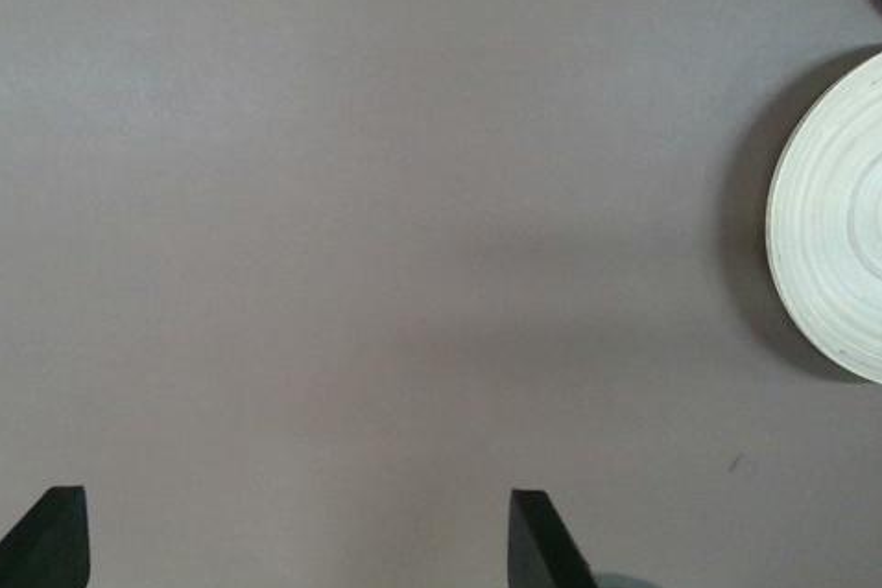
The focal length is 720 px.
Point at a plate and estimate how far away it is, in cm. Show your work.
Pixel: (847, 198)
Endpoints: (846, 74), (846, 367)
Span in the image = 367 − 74 = 293 px
True span ≈ 24.6 cm
Depth = focal length × true span / span in the image = 720 × 24.6 / 293 = 60.5 cm
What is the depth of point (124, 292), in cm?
64.5
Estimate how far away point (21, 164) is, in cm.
62.9
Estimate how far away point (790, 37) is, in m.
0.607
